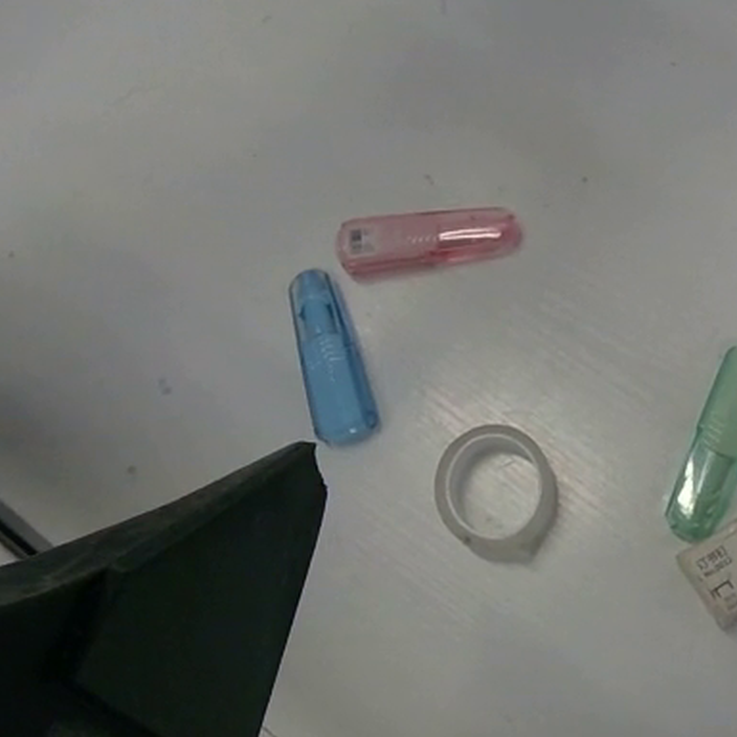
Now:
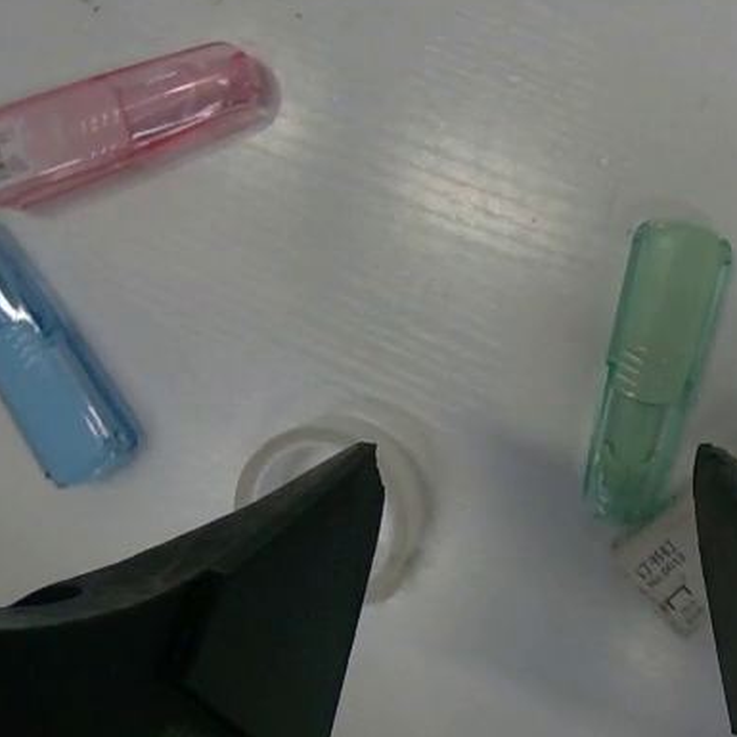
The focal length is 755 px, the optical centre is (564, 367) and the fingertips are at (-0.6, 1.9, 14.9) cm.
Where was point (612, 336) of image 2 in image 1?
[703, 411]
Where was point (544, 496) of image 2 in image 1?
[637, 511]
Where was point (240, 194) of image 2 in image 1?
[484, 292]
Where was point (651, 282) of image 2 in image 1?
[734, 379]
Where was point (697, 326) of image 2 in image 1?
out of view
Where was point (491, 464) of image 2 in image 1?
[603, 487]
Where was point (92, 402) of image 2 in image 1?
[357, 393]
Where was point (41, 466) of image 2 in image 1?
[313, 424]
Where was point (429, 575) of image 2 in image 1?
[547, 557]
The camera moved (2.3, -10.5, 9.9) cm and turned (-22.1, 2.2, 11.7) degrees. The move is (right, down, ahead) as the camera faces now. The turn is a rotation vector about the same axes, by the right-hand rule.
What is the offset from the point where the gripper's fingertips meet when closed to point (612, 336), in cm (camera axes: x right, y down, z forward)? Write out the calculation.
In image 1: (703, 411)
Lens distortion: small
With the camera's turn undone = (703, 411) rotated by (22.1, -2.2, -11.7) degrees = (656, 85)
Parallax in y = 85 - 336 = -251 px
Pixels from centre = 85 - 367 = -282 px
Depth = (focal length * move down - pixels from centre * move ahead) / parallax = (755 * (-10.5) - (-282) * 9.9) / (-251) = (-7927.5 - (-2791.8)) / (-251) = -5135.7 / (-251) = 20.5 cm
Right of the camera = (x - centre x) * depth / focal length = (612 - 564) * 20.5 / 755 = 1.3 cm
Down from the camera = (y - centre y) * depth / focal length = (336 - 367) * 20.5 / 755 = -0.8 cm
From the fingertips = (right, down, depth) - fingertips = (1.3, -0.8, 20.5) - (-0.6, 1.9, 14.9) = (1.9, -2.7, 5.6) cm
Would the fingertips close on that exact spot? no
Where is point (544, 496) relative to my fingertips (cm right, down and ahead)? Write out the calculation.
In image 1: (637, 511)
Lens distortion: small
With the camera's turn undone = (637, 511) rotated by (22.1, -2.2, -11.7) degrees = (606, 203)
Parallax in y = 203 - 496 = -293 px
Pixels from centre = 203 - 367 = -164 px
Depth = (focal length * move down - pixels from centre * move ahead) / parallax = (755 * (-10.5) - (-164) * 9.9) / (-293) = (-7927.5 - (-1623.6)) / (-293) = -6303.9 / (-293) = 21.5 cm
Right of the camera = (x - centre x) * depth / focal length = (544 - 564) * 21.5 / 755 = -0.6 cm
Down from the camera = (y - centre y) * depth / focal length = (496 - 367) * 21.5 / 755 = 3.7 cm
From the fingertips = (right, down, depth) - fingertips = (-0.6, 3.7, 21.5) - (-0.6, 1.9, 14.9) = (0.0, 1.8, 6.6) cm
Would the fingertips close on that exact spot? no
